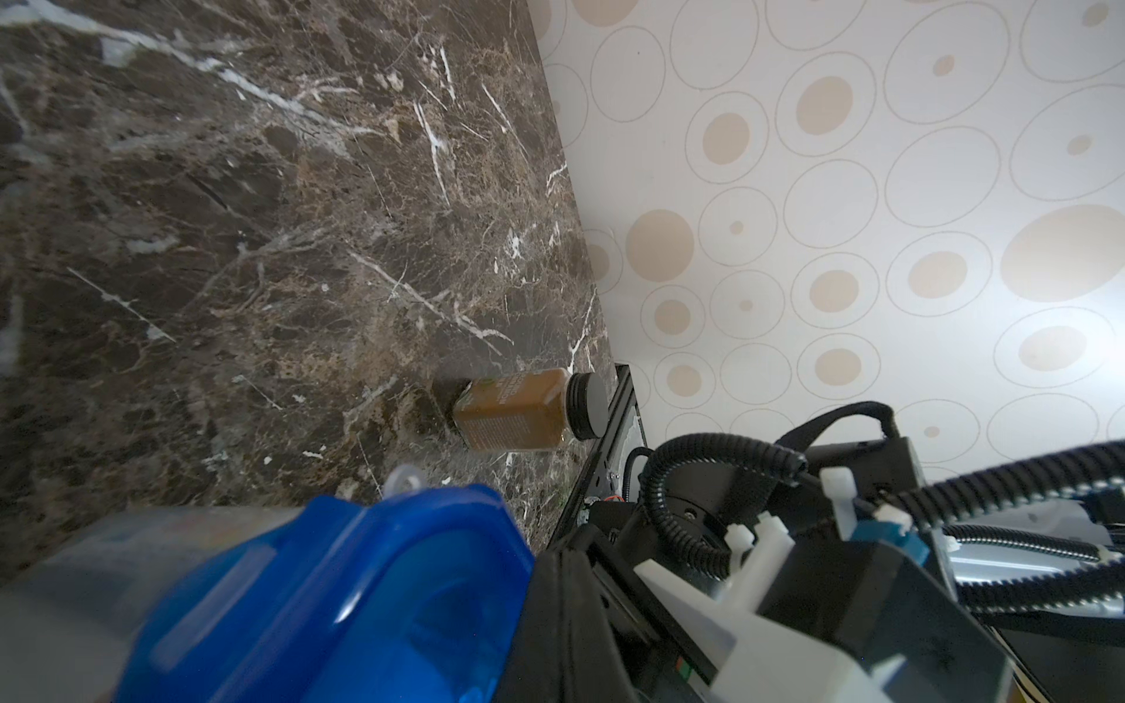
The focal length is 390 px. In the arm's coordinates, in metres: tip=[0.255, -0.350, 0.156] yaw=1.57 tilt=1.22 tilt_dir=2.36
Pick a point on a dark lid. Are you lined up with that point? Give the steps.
Dark lid: pixel (587, 403)
Going straight down, the gripper lands at: (515, 568)
Offset right in the image ≈ 0.139 m
Offset up in the image ≈ 0.059 m
Image right, in the arm's axes = (cos(yaw), sin(yaw)) = (cos(1.57), sin(1.57)) = (0.001, 1.000)
Image up, in the arm's axes = (-sin(yaw), cos(yaw)) = (-1.000, 0.001)
Move = offset right × image right + offset up × image up = 0.139 × (0.001, 1.000) + 0.059 × (-1.000, 0.001) = (-0.059, 0.139) m
Target = tip + move = (0.255, -0.350) + (-0.059, 0.139) = (0.196, -0.211) m
Distance to move = √((-0.059)² + 0.139²) = 0.151 m
Lined up (within 0.02 m)? 0.151 ≥ 0.02, so no
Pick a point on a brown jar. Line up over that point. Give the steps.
Brown jar: pixel (525, 411)
Going straight down, the gripper lands at: (515, 568)
Offset right in the image ≈ 0.131 m
Offset up in the image ≈ 0.057 m
Image right, in the arm's axes = (cos(yaw), sin(yaw)) = (cos(1.57), sin(1.57)) = (0.001, 1.000)
Image up, in the arm's axes = (-sin(yaw), cos(yaw)) = (-1.000, 0.001)
Move = offset right × image right + offset up × image up = 0.131 × (0.001, 1.000) + 0.057 × (-1.000, 0.001) = (-0.057, 0.131) m
Target = tip + move = (0.255, -0.350) + (-0.057, 0.131) = (0.198, -0.219) m
Distance to move = √((-0.057)² + 0.131²) = 0.143 m
Lined up to begin with (within 0.02 m)? 0.143 ≥ 0.02, so no
